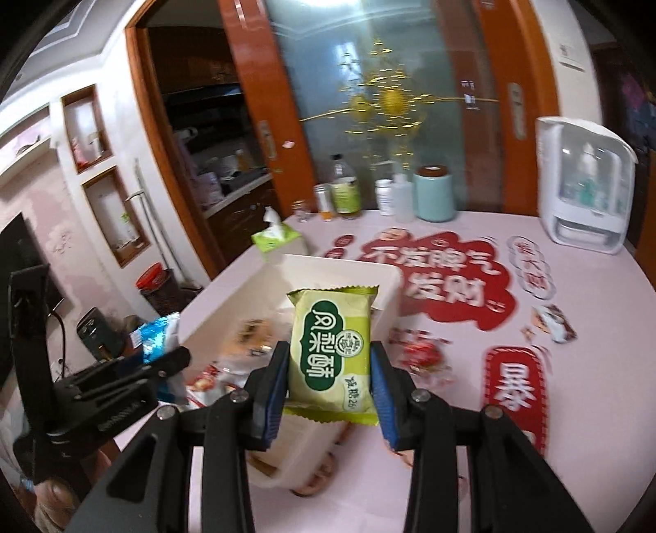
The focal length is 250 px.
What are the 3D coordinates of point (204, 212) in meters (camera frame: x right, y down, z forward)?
(-0.648, -0.359, 1.161)

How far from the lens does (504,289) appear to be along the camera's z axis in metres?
0.322

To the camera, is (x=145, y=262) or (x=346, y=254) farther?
(x=145, y=262)

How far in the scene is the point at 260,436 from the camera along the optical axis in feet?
0.209

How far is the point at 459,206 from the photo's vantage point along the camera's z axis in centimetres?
58.9

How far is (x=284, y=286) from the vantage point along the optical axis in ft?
1.401

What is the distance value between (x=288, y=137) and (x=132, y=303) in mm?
1268

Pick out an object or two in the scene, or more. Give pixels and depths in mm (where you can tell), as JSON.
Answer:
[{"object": "green pastry packet", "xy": [332, 353], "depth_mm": 104}, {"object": "brown-and-white snack pack", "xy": [554, 324]}, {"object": "red wrapped candy", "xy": [422, 355], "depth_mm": 254}]

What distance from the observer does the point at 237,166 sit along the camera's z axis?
4.796ft

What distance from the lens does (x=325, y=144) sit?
2.074 ft

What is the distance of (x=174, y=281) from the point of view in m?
1.155

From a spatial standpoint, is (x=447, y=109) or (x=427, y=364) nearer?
(x=427, y=364)

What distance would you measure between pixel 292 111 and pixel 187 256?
3.309ft

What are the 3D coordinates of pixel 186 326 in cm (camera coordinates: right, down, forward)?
(-27.5, 8.7, 42.6)

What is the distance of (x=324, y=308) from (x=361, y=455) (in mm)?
184

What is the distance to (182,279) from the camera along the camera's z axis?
4.391 feet

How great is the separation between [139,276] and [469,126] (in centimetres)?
164.5

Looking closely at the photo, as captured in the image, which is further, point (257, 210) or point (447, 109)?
point (257, 210)
